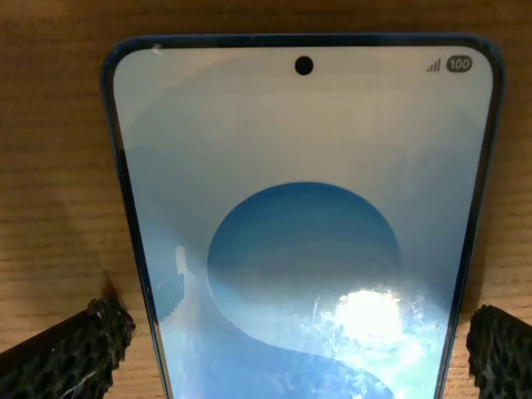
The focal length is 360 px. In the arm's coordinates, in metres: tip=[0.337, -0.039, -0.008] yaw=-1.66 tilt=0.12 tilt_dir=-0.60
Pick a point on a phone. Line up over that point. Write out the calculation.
Phone: pixel (302, 142)
Going straight down, the gripper lands at: (293, 326)
Offset right in the picture ~ 0.002 m
Offset up in the picture ~ 0.049 m
Picture right, in the arm's axes = (cos(yaw), sin(yaw)) = (cos(-1.66), sin(-1.66)) = (-0.089, -0.996)
Picture up, in the arm's axes = (-sin(yaw), cos(yaw)) = (0.996, -0.089)
Move = offset right * picture right + offset up * picture up = 0.002 * (-0.089, -0.996) + 0.049 * (0.996, -0.089) = (0.049, -0.006) m
New position = tip + move = (0.337, -0.039) + (0.049, -0.006) = (0.386, -0.045) m
Length of the move = sqrt(0.049**2 + (-0.006)**2) = 0.049 m
Lined up to begin with (within 0.02 m)? 0.049 >= 0.02, so no
